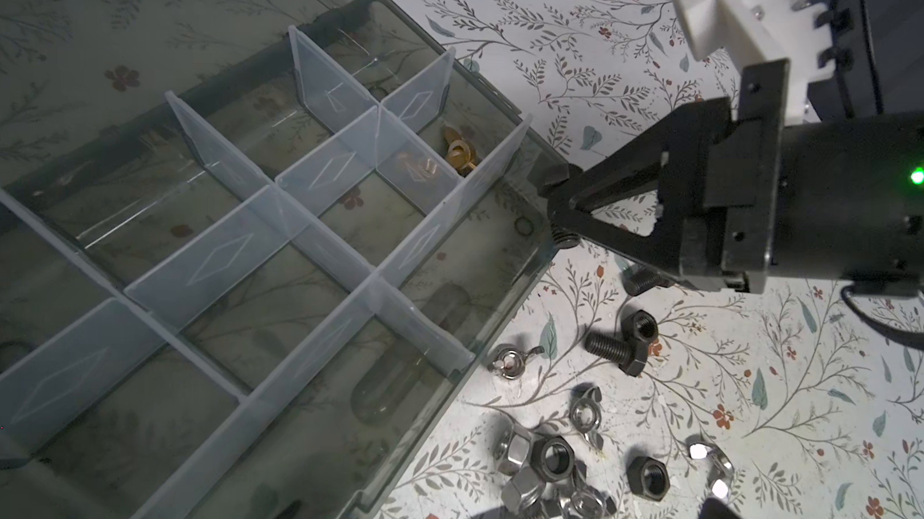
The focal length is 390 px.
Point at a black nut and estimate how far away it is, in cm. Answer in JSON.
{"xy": [647, 474], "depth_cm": 26.0}
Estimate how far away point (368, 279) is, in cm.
18.0
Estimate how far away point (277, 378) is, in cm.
15.9
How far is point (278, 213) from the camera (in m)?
0.200
